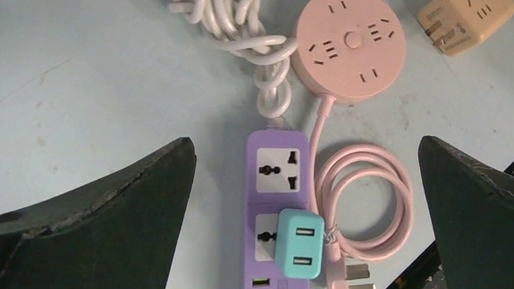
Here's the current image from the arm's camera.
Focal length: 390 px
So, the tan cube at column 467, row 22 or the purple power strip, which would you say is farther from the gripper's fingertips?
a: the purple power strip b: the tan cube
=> b: the tan cube
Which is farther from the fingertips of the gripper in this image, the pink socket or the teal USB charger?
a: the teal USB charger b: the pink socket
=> b: the pink socket
